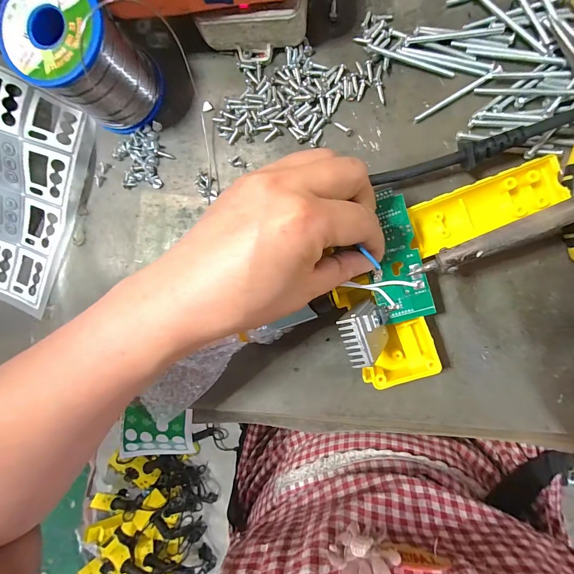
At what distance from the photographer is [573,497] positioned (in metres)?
0.84

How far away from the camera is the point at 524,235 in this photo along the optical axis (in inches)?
5.93

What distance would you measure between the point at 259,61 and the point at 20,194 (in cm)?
21.0

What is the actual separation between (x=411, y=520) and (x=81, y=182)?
350 millimetres

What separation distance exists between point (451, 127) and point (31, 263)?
1.116 ft

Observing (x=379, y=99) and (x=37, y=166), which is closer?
(x=379, y=99)

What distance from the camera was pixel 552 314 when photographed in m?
0.19

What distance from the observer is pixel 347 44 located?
0.700 feet

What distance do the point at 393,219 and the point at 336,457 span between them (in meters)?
0.23

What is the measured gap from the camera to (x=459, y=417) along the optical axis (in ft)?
0.67

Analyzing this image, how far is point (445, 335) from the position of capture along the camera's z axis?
0.673 ft

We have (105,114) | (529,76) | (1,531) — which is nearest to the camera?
(1,531)

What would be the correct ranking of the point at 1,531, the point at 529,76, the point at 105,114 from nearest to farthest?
the point at 1,531, the point at 529,76, the point at 105,114

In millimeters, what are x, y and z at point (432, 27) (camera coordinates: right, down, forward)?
(101, -178, 201)

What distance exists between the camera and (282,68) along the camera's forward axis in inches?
8.65

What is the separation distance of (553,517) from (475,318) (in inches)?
10.12

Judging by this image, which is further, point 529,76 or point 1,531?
point 529,76

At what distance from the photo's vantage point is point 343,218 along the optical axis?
132 mm

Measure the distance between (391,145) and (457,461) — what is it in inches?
11.21

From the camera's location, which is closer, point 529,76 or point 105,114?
point 529,76

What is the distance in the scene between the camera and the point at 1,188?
0.25 m

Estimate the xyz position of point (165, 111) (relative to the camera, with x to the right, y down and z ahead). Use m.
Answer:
(-0.093, -0.137, 0.244)

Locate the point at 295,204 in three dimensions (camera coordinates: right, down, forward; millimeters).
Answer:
(4, -33, 122)
